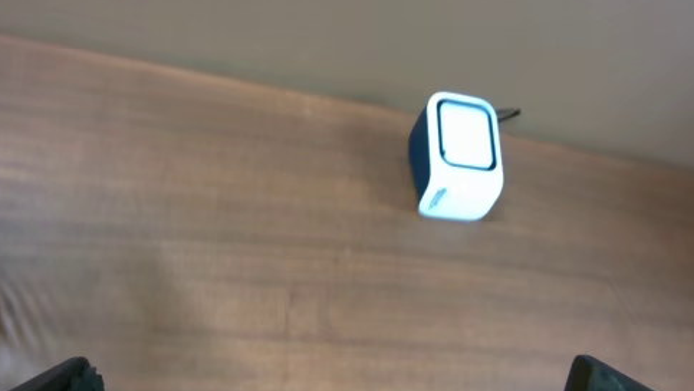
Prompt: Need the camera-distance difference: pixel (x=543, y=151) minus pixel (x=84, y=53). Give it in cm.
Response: 14.2 cm

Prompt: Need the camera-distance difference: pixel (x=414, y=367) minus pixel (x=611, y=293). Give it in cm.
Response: -12.9 cm

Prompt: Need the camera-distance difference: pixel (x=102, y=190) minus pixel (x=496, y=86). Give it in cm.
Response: -19.8 cm

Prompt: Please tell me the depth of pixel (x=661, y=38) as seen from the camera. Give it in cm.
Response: 59.0 cm

